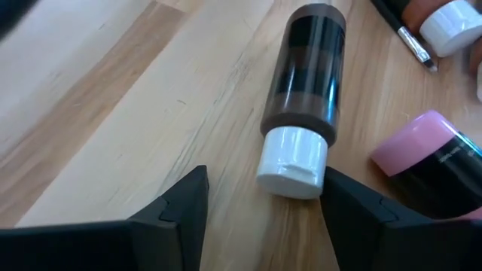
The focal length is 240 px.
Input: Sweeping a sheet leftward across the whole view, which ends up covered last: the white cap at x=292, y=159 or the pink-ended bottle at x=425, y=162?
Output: the white cap
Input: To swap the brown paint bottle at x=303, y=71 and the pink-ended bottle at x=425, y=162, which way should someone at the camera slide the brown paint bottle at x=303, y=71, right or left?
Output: right
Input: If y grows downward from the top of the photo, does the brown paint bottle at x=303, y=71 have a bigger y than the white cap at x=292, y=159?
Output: no
